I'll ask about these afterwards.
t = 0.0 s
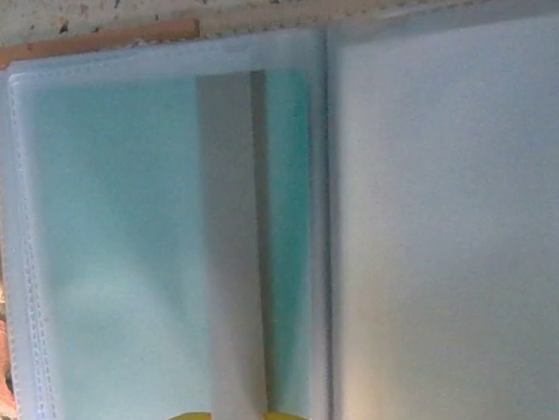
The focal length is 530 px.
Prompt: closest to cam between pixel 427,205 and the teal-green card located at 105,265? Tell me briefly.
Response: Pixel 427,205, by the look of it.

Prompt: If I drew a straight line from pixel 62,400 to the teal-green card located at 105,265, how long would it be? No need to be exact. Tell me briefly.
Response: Approximately 3 cm.

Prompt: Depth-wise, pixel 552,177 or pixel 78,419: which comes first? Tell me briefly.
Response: Pixel 552,177 is nearer the lens.

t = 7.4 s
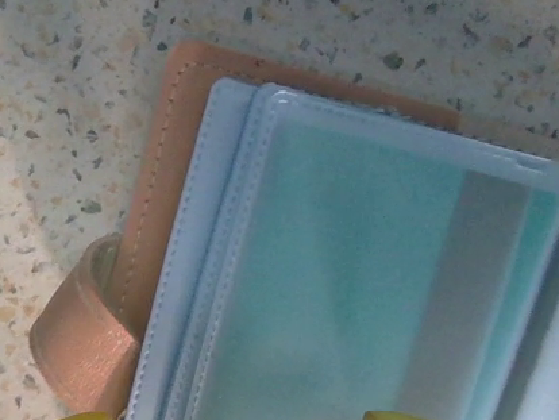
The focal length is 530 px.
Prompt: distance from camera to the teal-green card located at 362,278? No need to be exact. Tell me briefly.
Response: Roughly 10 cm from the viewpoint.

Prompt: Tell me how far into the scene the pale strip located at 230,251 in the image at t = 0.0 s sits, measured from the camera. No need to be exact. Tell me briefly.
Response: It's 9 cm away.

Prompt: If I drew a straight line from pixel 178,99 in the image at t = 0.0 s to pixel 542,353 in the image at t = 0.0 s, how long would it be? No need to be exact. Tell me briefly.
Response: About 7 cm, straight-line.

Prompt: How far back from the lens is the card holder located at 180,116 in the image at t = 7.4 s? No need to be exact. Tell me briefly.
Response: Around 11 cm.

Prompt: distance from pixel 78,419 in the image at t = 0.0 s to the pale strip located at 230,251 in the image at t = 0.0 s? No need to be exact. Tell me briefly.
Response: About 5 cm.

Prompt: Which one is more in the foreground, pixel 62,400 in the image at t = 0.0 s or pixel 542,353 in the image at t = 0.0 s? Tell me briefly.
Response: That would be pixel 542,353 in the image at t = 0.0 s.

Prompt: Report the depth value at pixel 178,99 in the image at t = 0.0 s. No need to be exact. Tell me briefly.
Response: Somewhere near 9 cm.

